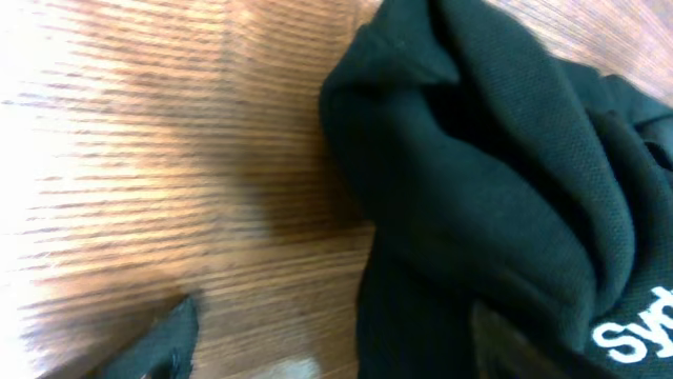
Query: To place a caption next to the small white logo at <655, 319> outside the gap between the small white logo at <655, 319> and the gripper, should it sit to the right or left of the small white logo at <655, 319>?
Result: Right.
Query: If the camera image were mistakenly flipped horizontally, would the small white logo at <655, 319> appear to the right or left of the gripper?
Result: Left.
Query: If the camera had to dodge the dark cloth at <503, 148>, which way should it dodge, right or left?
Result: Left.
